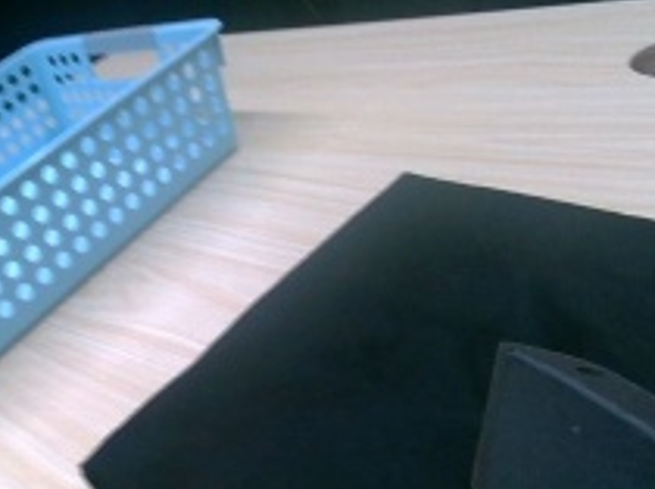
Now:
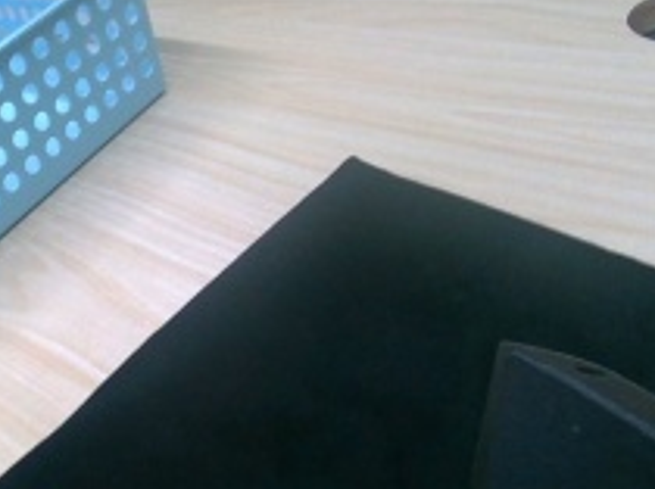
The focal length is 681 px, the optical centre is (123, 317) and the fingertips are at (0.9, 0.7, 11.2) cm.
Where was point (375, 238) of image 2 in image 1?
[431, 225]
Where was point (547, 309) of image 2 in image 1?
[581, 260]
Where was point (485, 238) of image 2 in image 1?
[523, 215]
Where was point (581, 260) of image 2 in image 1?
[606, 223]
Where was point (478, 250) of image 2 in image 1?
[519, 224]
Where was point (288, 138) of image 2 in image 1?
[347, 171]
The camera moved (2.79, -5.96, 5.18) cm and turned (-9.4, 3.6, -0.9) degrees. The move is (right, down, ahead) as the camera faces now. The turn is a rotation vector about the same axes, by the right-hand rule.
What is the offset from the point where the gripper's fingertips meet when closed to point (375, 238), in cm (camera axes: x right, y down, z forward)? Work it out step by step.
Match in image 1: (431, 225)
Lens distortion: small
With the camera's turn undone = (431, 225) rotated by (9.4, -3.6, 0.9) degrees = (393, 116)
Disparity in y = 116 - 238 = -122 px
Pixels from centre = 116 - 317 = -201 px
Depth = (focal length * move down - pixels from centre * move ahead) / disparity = (681 * (-5.96) - (-201) * 5.18) / (-122) = (-4058.76 - (-1041.18)) / (-122) = -3017.58 / (-122) = 24.7 cm
Right of the camera = (x - centre x) * depth / focal length = (375 - 123) * 24.7 / 681 = 9.1 cm
Down from the camera = (y - centre y) * depth / focal length = (238 - 317) * 24.7 / 681 = -2.9 cm
Offset = (right, down, depth) - fingertips = (9.1, -2.9, 24.7) - (0.9, 0.7, 11.2) = (8.2, -3.6, 13.5) cm
Would the fingertips close on that exact spot? no
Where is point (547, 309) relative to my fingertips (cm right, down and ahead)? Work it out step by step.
Match in image 1: (581, 260)
Lens distortion: small
With the camera's turn undone = (581, 260) rotated by (9.4, -3.6, 0.9) degrees = (534, 156)
Disparity in y = 156 - 309 = -153 px
Pixels from centre = 156 - 317 = -161 px
Depth = (focal length * move down - pixels from centre * move ahead) / disparity = (681 * (-5.96) - (-161) * 5.18) / (-153) = (-4058.76 - (-833.98)) / (-153) = -3224.78 / (-153) = 21.1 cm
Right of the camera: about 13.3 cm
Down from the camera: about -0.2 cm
Offset = (right, down, depth) - fingertips = (13.3, -0.2, 21.1) - (0.9, 0.7, 11.2) = (12.4, -0.9, 9.9) cm
Would the fingertips close on that exact spot? no
